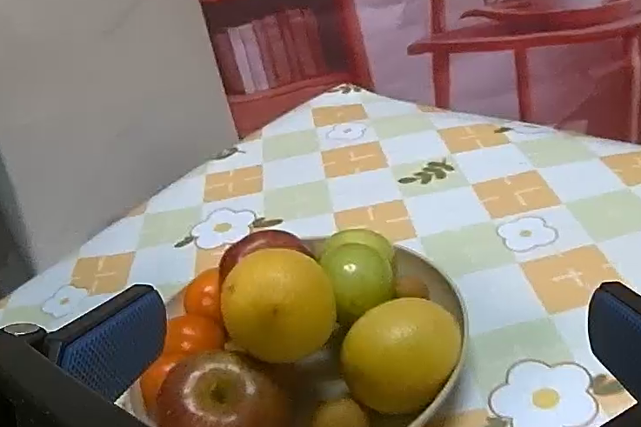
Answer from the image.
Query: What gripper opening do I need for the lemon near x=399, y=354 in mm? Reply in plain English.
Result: Probably around 52 mm.
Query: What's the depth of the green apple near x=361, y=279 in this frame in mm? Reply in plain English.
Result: Estimated at 332 mm.
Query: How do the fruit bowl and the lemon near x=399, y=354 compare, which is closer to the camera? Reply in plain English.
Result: Pretty sure it's the lemon.
